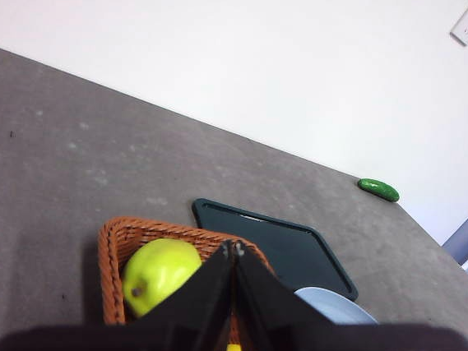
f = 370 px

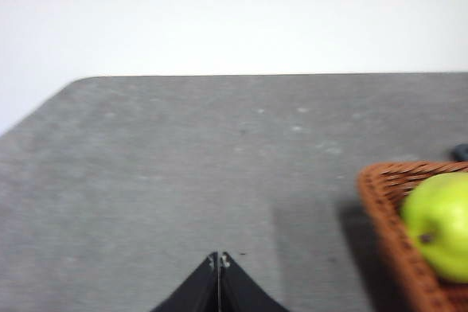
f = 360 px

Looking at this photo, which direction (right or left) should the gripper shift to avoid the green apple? left
